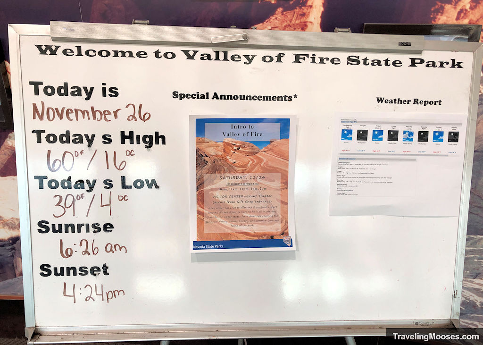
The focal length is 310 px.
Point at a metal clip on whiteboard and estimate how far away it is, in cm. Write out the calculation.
Pixel: (229, 38)
Edge pixels: (211, 40), (247, 36)
Apparent span = √((247 − 211)² + (40 − 36)²) = 36 px
True span ≈ 7.6 cm
Depth = focal length × true span / apparent span = 310 × 7.6 / 36 = 65.4 cm
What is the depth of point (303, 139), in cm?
68.0
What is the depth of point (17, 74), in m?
0.625
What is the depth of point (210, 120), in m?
0.661
